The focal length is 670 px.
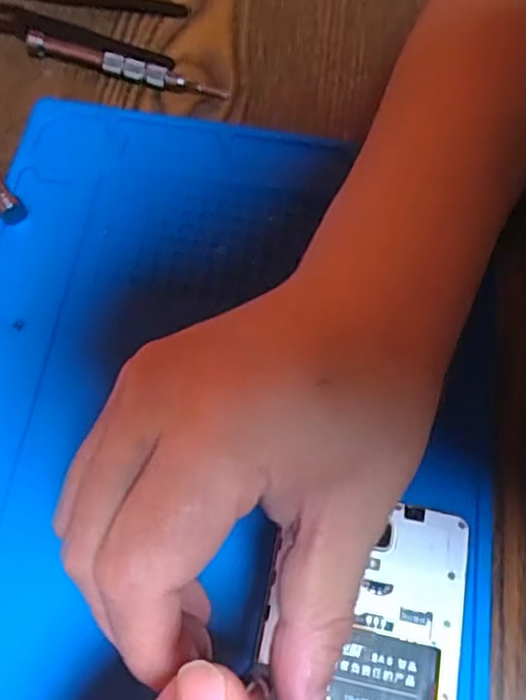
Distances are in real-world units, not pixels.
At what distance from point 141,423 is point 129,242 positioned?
0.524 ft

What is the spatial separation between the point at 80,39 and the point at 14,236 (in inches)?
4.60

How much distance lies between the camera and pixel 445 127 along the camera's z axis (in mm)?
262

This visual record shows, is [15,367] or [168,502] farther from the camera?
[15,367]

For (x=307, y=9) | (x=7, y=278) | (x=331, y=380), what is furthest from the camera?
(x=307, y=9)

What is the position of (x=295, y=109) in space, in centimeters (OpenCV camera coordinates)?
(1.6, -12.2, 34.8)

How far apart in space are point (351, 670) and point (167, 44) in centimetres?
31.9

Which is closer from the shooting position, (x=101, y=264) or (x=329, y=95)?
(x=101, y=264)

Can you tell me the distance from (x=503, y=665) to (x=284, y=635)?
115mm

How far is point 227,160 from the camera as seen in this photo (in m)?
0.33

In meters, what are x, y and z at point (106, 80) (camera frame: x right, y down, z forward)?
(-0.080, -0.138, 0.347)

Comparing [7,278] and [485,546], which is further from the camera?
[7,278]

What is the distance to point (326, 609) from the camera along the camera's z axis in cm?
17.2

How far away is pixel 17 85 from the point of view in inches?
13.78

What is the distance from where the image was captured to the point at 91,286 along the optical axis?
0.967 feet

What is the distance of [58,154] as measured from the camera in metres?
0.32

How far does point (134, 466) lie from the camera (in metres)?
0.16

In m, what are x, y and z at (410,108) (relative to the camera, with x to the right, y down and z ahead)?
(0.056, -0.092, 0.264)

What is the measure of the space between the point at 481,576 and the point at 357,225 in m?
0.14

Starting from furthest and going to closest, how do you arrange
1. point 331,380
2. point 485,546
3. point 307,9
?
point 307,9 > point 485,546 > point 331,380

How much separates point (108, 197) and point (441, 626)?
0.760 ft

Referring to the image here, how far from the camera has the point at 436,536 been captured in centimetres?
25.0

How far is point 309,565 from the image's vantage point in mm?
175
